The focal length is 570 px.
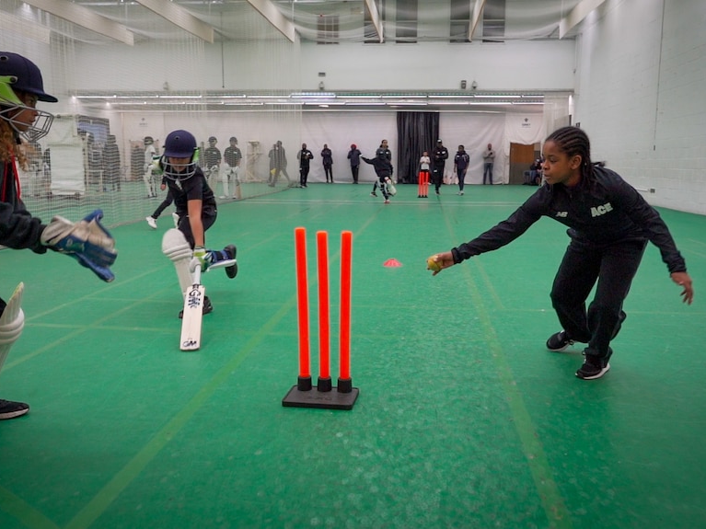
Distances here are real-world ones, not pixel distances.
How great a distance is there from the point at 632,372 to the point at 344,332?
2195 mm

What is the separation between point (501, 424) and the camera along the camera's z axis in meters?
3.25

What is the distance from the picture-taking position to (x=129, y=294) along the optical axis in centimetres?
625

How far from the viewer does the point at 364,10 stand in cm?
1883

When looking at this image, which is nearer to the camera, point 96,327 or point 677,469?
point 677,469

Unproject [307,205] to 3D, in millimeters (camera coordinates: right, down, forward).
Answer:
(-1337, -1743, 16737)

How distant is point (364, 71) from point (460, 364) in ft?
81.6

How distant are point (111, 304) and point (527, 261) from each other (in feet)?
18.1

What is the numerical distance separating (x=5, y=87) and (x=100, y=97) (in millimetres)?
10628

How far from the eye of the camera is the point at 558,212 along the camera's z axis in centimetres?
370

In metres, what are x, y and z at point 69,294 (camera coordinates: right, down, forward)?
(-3.16, 0.34, 6.23)

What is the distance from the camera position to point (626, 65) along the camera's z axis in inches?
729

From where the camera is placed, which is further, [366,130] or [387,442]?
[366,130]

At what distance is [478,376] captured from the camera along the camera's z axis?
13.0 ft

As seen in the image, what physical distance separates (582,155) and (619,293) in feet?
3.08

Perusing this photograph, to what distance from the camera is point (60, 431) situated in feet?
10.2

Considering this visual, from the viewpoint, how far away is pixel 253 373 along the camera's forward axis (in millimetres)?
3980

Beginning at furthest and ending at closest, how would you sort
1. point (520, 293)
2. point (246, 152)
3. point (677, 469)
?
point (246, 152), point (520, 293), point (677, 469)

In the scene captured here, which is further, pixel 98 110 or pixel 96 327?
pixel 98 110

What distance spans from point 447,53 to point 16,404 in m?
26.2

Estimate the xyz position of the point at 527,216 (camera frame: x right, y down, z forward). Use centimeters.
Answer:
(113, -31, 368)

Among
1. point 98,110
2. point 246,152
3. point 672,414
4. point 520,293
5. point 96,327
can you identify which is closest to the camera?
point 672,414

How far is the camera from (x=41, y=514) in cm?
239
